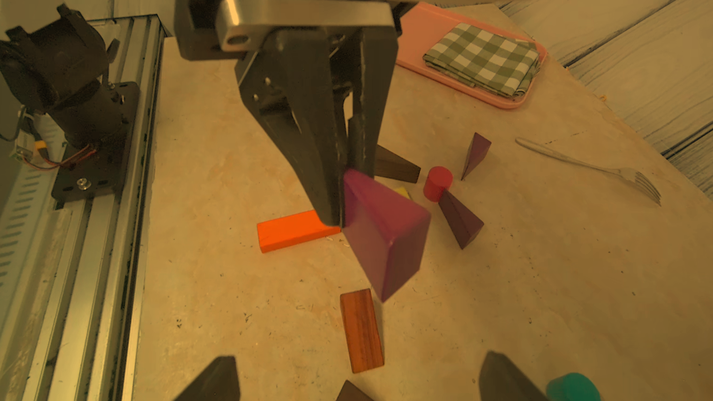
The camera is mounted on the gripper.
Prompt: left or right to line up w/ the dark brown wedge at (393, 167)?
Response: right

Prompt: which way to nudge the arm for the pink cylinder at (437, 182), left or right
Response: right

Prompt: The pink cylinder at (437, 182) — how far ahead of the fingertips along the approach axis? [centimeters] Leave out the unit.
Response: 26.7

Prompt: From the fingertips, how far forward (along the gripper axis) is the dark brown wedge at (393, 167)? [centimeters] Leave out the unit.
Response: 29.8

